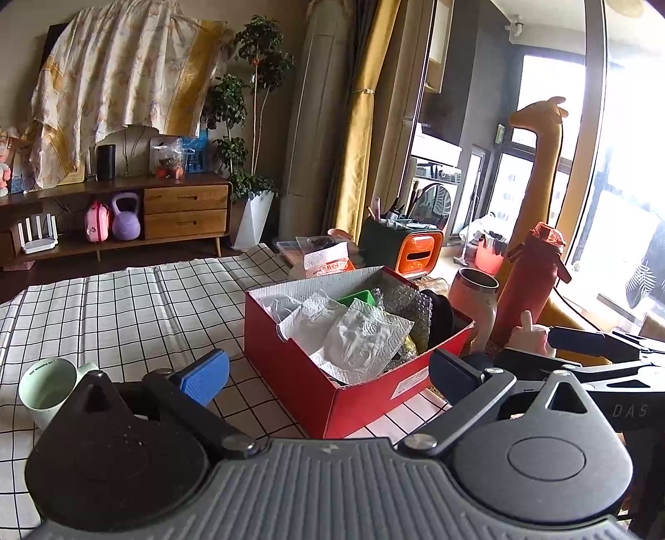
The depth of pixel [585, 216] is 107.4 cm.
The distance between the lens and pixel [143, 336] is 44.5 cm.
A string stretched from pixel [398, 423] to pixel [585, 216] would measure 139.1 cm.
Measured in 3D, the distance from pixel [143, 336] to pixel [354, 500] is 51.2 cm.
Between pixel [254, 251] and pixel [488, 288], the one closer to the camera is pixel [488, 288].
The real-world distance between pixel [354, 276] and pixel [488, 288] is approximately 25.2 cm.
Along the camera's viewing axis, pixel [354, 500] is 4.5 cm out.
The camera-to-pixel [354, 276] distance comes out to 55.8 cm.
